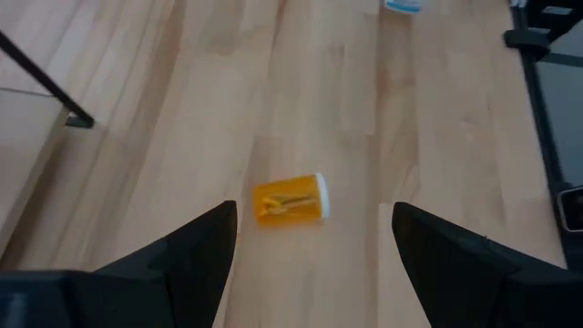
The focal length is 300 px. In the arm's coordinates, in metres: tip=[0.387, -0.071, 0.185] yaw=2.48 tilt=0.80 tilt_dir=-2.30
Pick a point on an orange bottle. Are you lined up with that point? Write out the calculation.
Orange bottle: pixel (292, 199)
Spot straight below the gripper: (291, 272)
Error right in the picture ≈ -0.001 m
Error up in the picture ≈ 0.059 m
Picture right, in the arm's axes = (cos(yaw), sin(yaw)) = (cos(2.48), sin(2.48)) = (-0.789, 0.614)
Picture up, in the arm's axes = (-sin(yaw), cos(yaw)) = (-0.614, -0.789)
Move = error right × picture right + error up × picture up = -0.001 × (-0.789, 0.614) + 0.059 × (-0.614, -0.789) = (-0.035, -0.047) m
Target = tip + move = (0.387, -0.071) + (-0.035, -0.047) = (0.352, -0.118) m
Length of the move = √((-0.035)² + (-0.047)²) = 0.059 m
Lined up (within 0.02 m)? 0.059 ≥ 0.02, so no
